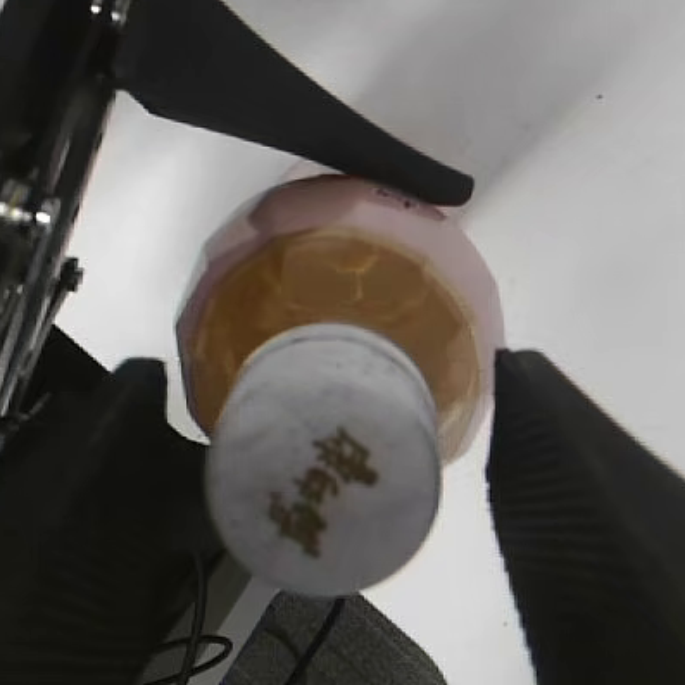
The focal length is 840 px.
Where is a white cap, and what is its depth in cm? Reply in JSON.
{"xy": [323, 461], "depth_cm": 10.1}
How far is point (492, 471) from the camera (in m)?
0.12
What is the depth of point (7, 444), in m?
0.16
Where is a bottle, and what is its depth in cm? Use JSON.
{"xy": [339, 330], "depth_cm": 11.5}
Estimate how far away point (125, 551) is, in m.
0.10
